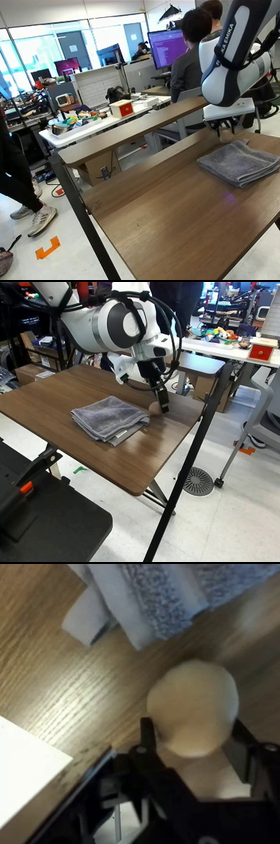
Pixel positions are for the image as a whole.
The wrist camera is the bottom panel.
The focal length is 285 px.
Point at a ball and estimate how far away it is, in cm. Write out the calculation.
Position in the image: (193, 707)
Edges: (148, 693), (234, 723)
Apparent size = √((234 − 148)² + (723 − 693)²) = 91 px
True size ≈ 5.0 cm
Depth = focal length × true size ÷ apparent size = 285 × 5.0 ÷ 91 = 15.7 cm
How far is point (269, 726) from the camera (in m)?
0.193
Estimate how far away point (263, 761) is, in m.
0.116
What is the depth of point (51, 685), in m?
0.182
